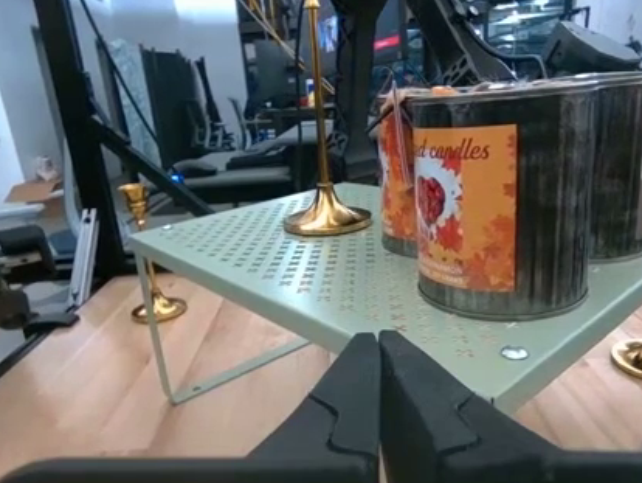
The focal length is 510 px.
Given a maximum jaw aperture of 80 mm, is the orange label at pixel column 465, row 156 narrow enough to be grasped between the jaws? Yes
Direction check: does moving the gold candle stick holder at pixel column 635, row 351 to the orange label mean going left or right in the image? left
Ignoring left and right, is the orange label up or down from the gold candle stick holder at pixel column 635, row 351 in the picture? up
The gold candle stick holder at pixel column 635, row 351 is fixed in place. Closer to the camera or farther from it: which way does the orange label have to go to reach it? farther
